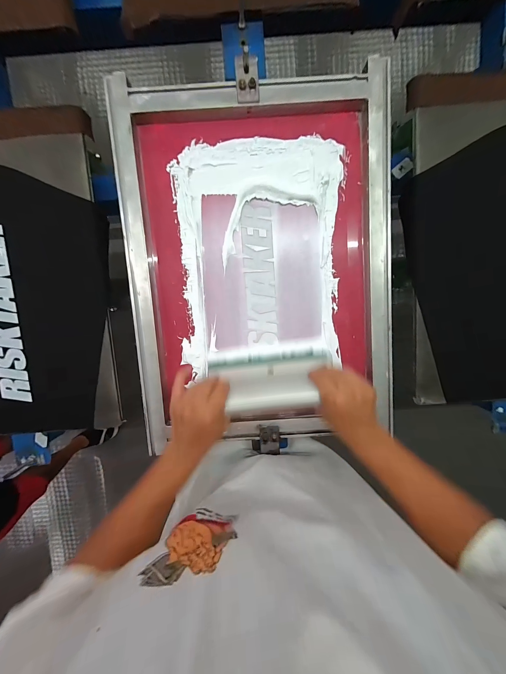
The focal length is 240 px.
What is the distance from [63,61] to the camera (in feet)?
3.868

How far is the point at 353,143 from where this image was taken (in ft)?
1.393

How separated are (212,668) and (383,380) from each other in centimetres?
44.0

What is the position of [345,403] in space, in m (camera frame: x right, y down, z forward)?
(0.131, 0.094, 0.337)

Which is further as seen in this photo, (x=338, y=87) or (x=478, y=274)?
(x=478, y=274)

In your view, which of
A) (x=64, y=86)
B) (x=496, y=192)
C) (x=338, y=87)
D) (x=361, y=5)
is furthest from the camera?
(x=64, y=86)

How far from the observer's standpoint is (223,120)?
418 millimetres

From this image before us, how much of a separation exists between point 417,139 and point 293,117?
0.738ft

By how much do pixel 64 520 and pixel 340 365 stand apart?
1.872 m

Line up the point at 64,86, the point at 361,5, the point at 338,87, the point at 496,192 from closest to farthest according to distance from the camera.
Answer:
the point at 338,87, the point at 361,5, the point at 496,192, the point at 64,86

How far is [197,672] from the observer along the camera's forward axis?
0.127 meters

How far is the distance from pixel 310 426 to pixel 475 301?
646 millimetres

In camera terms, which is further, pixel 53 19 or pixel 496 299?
pixel 496 299

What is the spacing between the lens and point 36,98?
118.8cm

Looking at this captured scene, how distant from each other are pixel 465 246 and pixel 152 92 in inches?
33.91

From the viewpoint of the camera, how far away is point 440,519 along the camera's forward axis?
283 millimetres

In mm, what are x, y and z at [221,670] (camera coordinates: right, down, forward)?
(-17, 181, 129)

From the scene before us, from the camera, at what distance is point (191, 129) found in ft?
1.383

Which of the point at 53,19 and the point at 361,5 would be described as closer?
the point at 53,19

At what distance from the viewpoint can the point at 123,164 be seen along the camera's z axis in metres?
0.408

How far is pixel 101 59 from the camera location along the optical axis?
1.057 metres

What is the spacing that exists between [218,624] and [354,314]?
0.451 m

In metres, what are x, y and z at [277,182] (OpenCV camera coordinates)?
(0.045, -0.279, 0.429)
